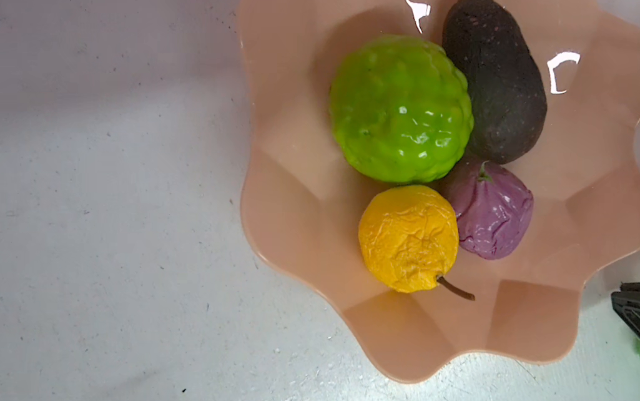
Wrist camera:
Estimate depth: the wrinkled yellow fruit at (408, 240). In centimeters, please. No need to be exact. Looks like 20 centimeters.
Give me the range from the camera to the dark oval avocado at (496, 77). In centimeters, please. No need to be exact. Roughly 22 centimeters.
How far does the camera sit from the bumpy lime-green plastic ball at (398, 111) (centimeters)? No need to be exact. Looks like 20 centimeters.
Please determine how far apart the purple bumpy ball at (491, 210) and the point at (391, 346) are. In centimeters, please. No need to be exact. That's roughly 9 centimeters.
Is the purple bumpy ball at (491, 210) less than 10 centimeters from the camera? No.
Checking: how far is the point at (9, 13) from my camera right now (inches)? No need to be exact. 10 inches, roughly.
